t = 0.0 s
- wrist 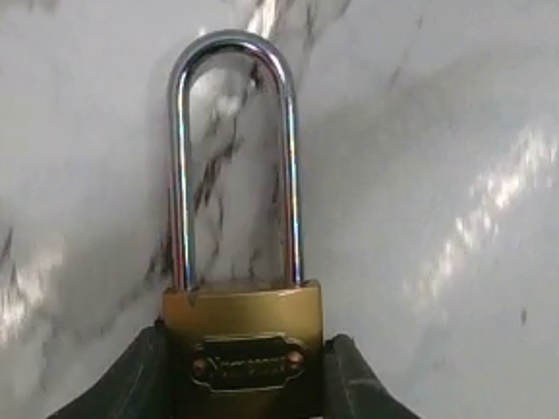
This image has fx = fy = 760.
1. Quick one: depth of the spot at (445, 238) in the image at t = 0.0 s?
Around 15.9 centimeters
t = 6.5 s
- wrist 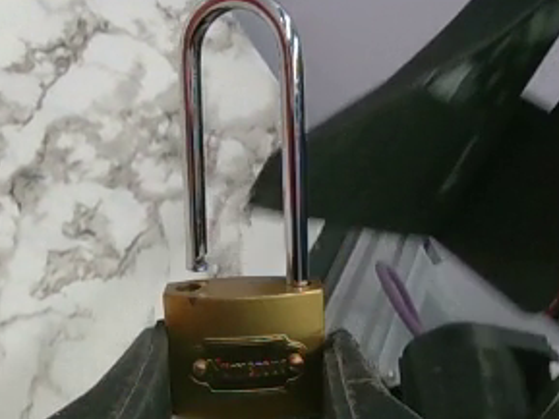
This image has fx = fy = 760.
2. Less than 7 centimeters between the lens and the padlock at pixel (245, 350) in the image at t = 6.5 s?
Nope
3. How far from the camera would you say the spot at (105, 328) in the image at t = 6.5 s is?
Around 36.8 centimeters
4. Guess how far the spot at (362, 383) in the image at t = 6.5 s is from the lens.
Around 11.8 centimeters
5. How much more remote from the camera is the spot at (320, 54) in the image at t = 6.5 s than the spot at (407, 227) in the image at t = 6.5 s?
Around 43.5 centimeters
